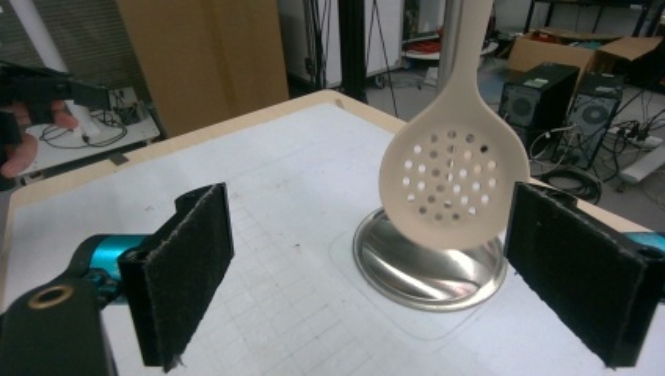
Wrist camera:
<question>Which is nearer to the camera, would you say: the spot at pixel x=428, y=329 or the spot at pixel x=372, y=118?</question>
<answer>The spot at pixel x=428, y=329</answer>
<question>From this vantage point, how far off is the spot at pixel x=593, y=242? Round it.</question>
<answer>7 centimeters</answer>
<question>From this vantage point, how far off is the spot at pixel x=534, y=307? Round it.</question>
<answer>28 centimeters</answer>
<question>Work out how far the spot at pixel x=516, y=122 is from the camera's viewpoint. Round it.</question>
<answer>151 centimeters</answer>
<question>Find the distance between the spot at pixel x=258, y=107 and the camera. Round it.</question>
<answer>199 centimeters</answer>
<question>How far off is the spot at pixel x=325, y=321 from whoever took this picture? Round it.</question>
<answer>28 centimeters</answer>
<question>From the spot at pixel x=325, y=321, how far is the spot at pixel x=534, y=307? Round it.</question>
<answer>17 centimeters</answer>
